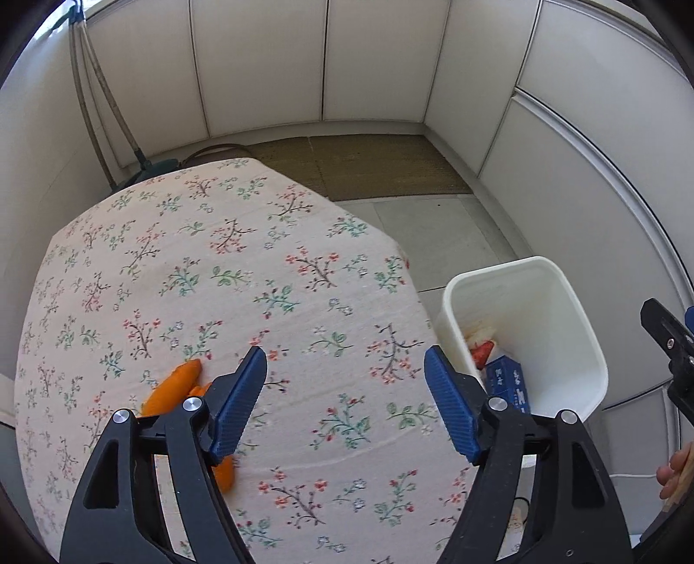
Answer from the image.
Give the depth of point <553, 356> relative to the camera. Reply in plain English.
Along the camera's viewing axis, point <553, 356> is 12.6 inches out.
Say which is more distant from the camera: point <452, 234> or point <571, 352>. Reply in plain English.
Of point <452, 234> and point <571, 352>, the one farther from the camera is point <452, 234>.
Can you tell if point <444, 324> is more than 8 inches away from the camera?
yes
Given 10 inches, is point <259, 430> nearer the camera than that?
yes
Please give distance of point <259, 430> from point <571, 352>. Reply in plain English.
Measured in 3D, the distance from point <259, 430> to point <571, 352> is 16.4 inches.
